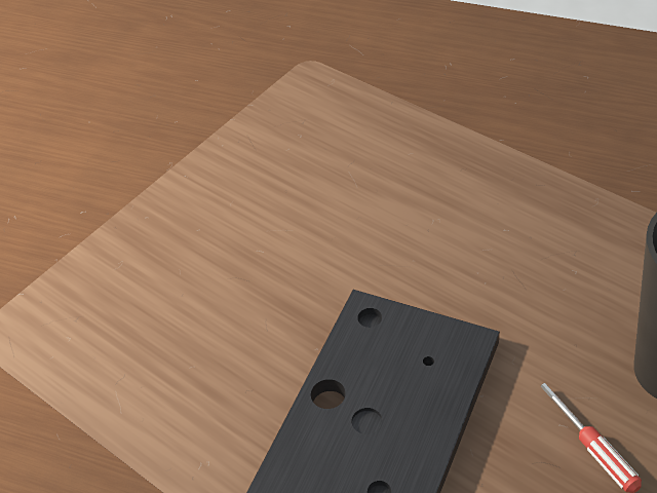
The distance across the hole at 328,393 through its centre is 0.8 inches.
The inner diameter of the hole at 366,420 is 0.7 inches.
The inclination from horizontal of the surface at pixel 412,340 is 0°.
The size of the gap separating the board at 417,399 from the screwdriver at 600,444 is 1.3 inches.
